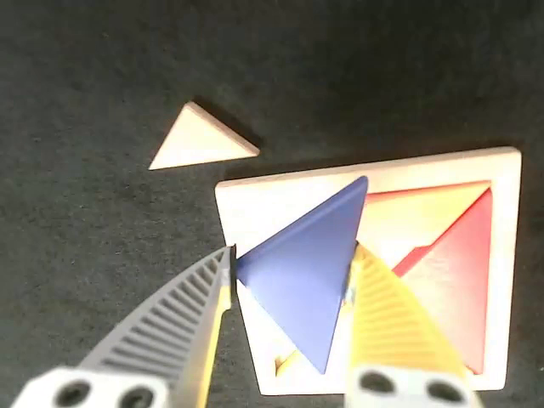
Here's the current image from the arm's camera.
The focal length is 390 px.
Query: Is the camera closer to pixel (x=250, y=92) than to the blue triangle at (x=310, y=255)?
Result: No
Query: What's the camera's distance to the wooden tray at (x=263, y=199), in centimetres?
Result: About 16.2 centimetres
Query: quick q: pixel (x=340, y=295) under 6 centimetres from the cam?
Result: No
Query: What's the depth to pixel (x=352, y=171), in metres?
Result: About 0.152 metres
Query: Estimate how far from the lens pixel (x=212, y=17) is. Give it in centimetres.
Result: About 14.2 centimetres
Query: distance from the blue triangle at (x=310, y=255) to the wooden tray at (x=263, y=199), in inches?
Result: About 1.9 inches
